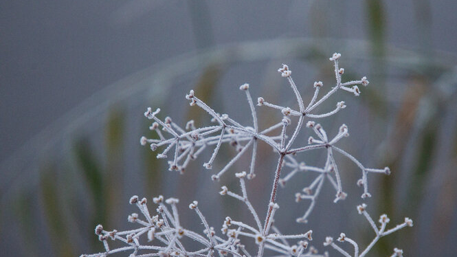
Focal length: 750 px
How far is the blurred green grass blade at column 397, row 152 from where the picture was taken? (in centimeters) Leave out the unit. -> 60.0
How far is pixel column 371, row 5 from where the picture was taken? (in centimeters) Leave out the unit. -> 54.1
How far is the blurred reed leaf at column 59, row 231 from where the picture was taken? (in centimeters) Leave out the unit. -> 58.4
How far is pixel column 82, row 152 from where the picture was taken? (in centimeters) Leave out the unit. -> 59.1
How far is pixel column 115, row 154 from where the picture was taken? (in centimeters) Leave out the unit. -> 58.0
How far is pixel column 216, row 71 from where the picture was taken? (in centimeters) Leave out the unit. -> 64.3
